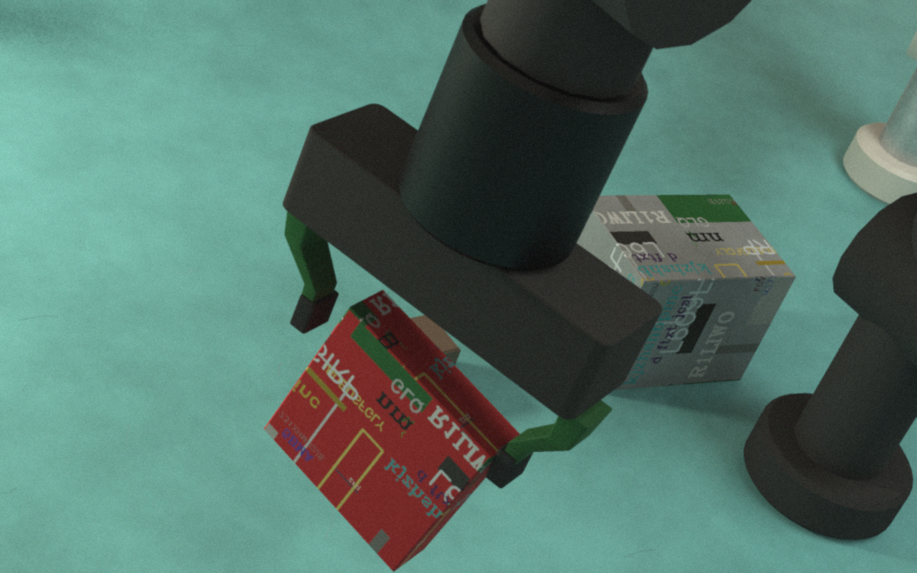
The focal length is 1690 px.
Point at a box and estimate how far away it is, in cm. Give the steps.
Pixel: (389, 429)
Edge pixels: (316, 354), (460, 506)
Apparent size = √((460 − 316)² + (506 − 354)²) = 209 px
Actual size ≈ 9.0 cm
Depth = focal length × actual size ÷ apparent size = 1690 × 9.0 ÷ 209 = 72.8 cm
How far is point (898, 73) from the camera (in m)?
1.672
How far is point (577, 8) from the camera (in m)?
0.586
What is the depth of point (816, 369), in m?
1.224
